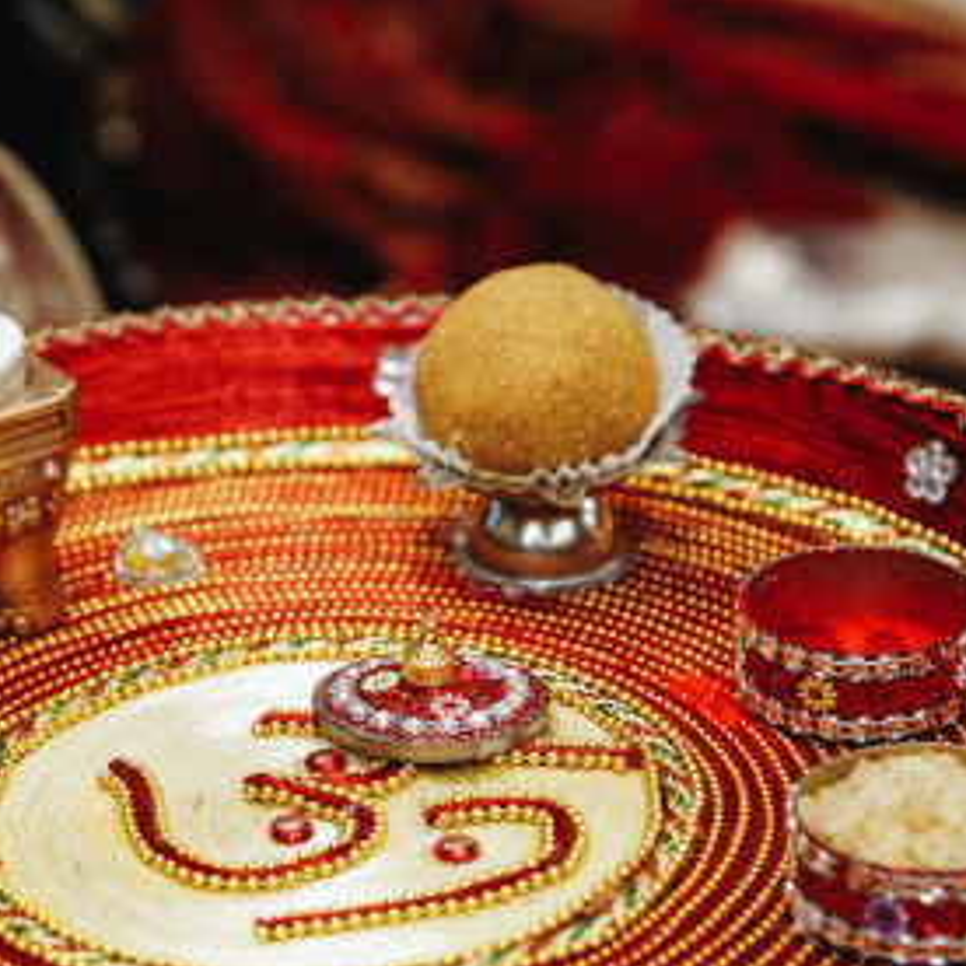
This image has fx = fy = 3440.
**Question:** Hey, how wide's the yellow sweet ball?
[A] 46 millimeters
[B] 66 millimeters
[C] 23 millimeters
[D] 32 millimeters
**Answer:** [A] 46 millimeters

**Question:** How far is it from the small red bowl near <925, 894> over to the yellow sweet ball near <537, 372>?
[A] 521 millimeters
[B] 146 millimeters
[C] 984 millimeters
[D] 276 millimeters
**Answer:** [B] 146 millimeters

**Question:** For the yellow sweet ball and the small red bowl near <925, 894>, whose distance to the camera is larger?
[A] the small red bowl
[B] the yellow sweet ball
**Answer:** [B] the yellow sweet ball

